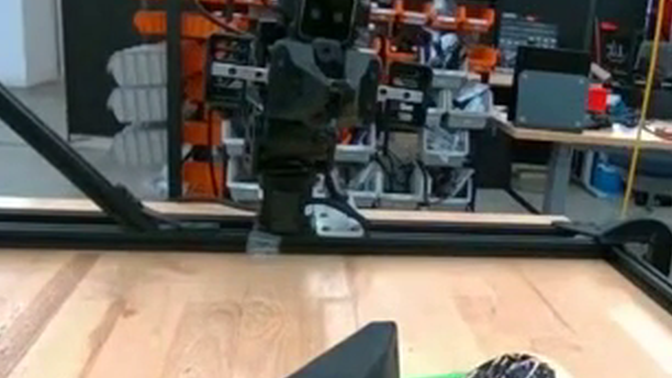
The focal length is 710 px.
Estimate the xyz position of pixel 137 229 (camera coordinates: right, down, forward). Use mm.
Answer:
(-191, 42, 750)

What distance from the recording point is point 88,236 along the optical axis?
0.745 m

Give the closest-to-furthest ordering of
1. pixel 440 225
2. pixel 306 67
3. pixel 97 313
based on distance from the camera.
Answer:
1. pixel 306 67
2. pixel 97 313
3. pixel 440 225

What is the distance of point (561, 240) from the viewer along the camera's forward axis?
783 millimetres

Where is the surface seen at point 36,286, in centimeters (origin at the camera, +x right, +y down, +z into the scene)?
(-24.8, 8.4, 65.3)

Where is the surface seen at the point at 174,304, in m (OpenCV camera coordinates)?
(-0.131, 0.097, 0.624)

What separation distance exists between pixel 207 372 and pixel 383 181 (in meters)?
1.899

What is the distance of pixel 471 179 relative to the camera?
93.89 inches

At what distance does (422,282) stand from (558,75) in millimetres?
1714

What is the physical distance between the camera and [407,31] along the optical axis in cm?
229.0

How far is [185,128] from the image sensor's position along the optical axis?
9.063ft

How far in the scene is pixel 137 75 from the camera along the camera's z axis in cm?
274.0

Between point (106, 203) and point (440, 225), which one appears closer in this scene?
point (106, 203)

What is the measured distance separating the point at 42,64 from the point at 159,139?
3110mm

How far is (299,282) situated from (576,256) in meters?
0.322

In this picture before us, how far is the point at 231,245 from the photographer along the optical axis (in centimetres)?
75.2

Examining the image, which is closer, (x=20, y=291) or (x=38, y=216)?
(x=20, y=291)

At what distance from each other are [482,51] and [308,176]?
167.5 centimetres

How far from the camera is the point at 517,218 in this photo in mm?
882

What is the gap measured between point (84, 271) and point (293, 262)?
18.7 centimetres

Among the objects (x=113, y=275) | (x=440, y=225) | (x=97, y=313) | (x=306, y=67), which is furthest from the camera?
(x=440, y=225)

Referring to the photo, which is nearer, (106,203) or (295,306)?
(295,306)

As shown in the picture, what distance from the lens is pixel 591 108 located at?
7.942 feet
